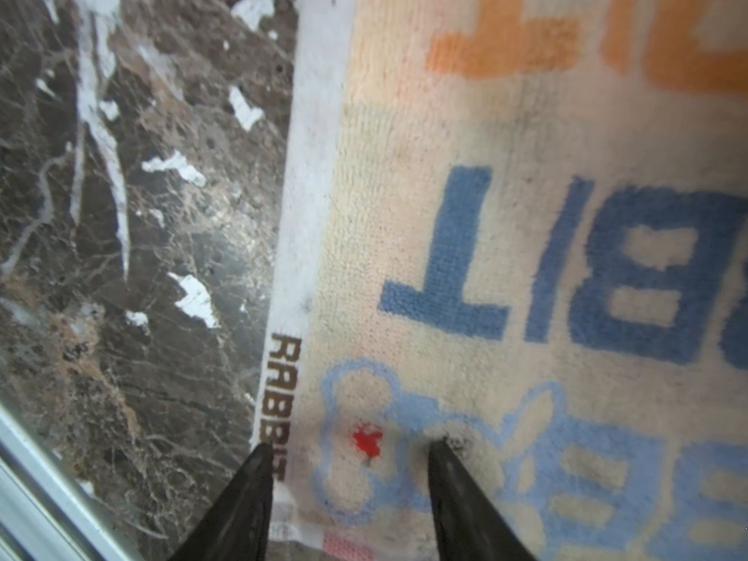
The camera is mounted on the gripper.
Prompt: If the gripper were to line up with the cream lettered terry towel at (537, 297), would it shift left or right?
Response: right

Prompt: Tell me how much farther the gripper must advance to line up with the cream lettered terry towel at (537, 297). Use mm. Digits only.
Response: 13

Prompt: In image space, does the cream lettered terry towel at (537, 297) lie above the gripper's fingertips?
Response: yes

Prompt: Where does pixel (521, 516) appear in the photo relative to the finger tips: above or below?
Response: below

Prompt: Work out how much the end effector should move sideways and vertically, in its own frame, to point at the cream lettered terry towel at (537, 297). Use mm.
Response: right by 52, up by 45

